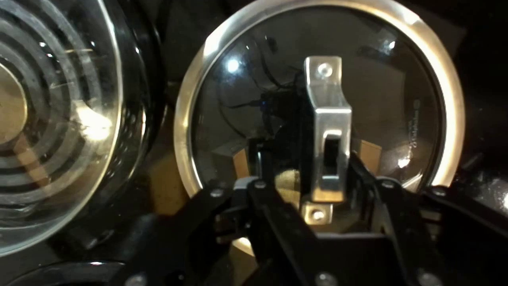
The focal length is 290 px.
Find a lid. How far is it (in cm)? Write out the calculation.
Position in the image: (239, 105)
Edges: (179, 98), (460, 92)
Apparent span = sqrt((460 - 179)^2 + (98 - 92)^2) = 281 px
Real span ≈ 17.0 cm
Depth = focal length * real span / apparent span = 290 * 17.0 / 281 = 17.5 cm
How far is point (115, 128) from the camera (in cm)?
14.9
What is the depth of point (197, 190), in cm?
18.8
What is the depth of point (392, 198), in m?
0.113
